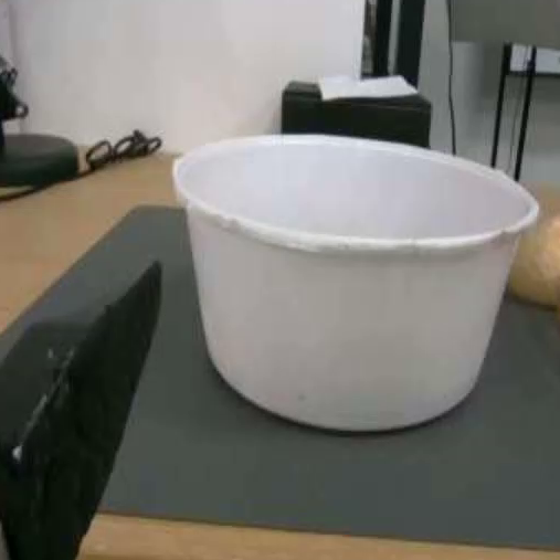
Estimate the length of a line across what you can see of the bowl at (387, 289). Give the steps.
Actual size ≈ 16.7 cm
Edges: (192, 261), (499, 306)
Size in pixels = √((499 - 192)² + (306 - 261)²) = 310 px
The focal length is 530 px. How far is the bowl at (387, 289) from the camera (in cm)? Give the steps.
Depth = focal length × actual size / size in pixels = 530 × 16.7 / 310 = 28.6 cm
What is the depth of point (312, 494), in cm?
24.8
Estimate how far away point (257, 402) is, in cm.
28.8
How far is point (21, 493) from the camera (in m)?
0.075
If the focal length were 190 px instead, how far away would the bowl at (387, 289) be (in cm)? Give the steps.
Depth = focal length × actual size / size in pixels = 190 × 16.7 / 310 = 10.2 cm
